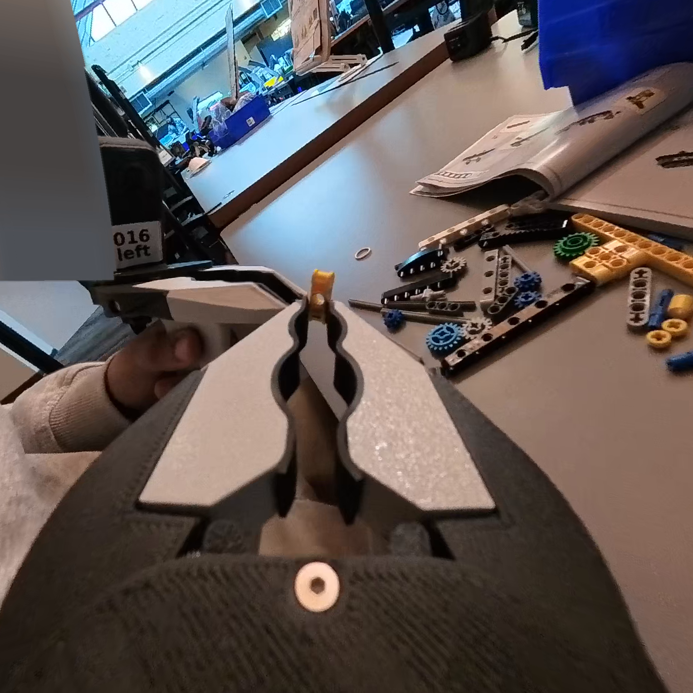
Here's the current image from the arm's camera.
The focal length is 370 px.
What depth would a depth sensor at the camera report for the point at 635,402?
6.2 in
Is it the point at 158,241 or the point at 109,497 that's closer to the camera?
The point at 109,497
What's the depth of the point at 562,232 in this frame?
9.4 in
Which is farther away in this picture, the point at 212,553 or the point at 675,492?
The point at 675,492
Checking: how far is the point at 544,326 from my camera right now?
7.9 in
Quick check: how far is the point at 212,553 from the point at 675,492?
5.9 in
